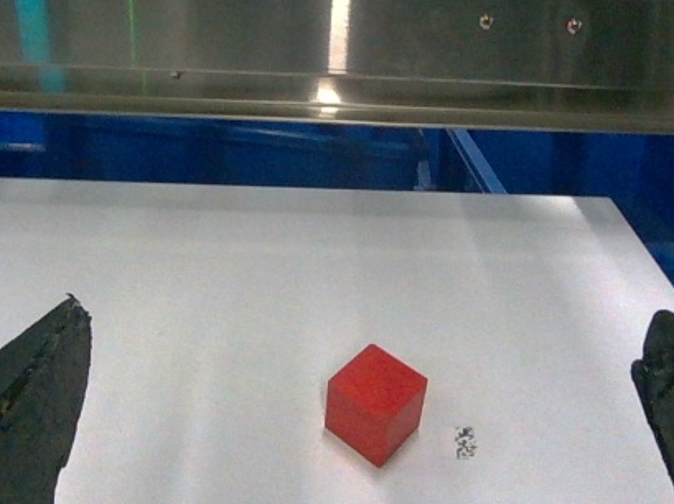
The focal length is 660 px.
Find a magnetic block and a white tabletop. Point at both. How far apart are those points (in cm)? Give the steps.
Magnetic block: pixel (374, 404), depth ≈ 30.8 cm
White tabletop: pixel (178, 295), depth ≈ 42.5 cm
Difference in the image plane ≈ 11.7 cm
Depth difference = 42.5 - 30.8 = 11.7 cm
Distance = sqrt(difference in the image plane^2 + depth difference^2) = sqrt(11.7^2 + 11.7^2) = 16.5 cm
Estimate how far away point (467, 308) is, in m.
0.422
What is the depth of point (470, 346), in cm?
39.2
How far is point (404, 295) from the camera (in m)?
0.431
